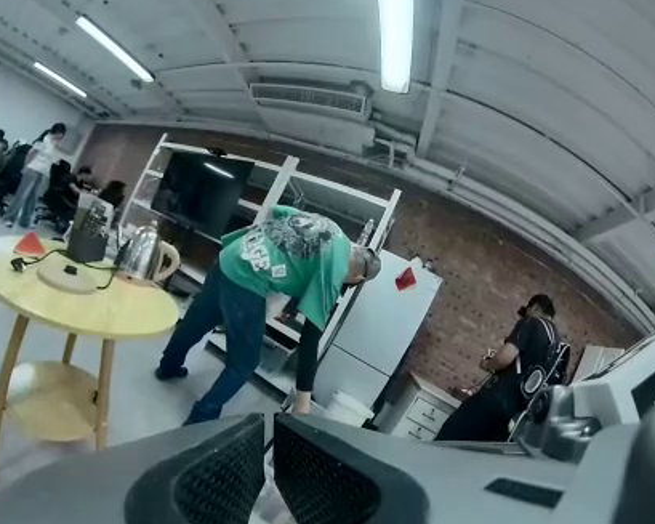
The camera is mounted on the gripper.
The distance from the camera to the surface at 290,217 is 1.148 meters.
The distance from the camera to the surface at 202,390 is 1.380 meters.
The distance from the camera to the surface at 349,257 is 1.181 meters.
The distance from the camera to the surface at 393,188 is 2.743 meters.
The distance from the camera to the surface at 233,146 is 3.188 meters.
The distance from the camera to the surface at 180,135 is 3.430 meters.
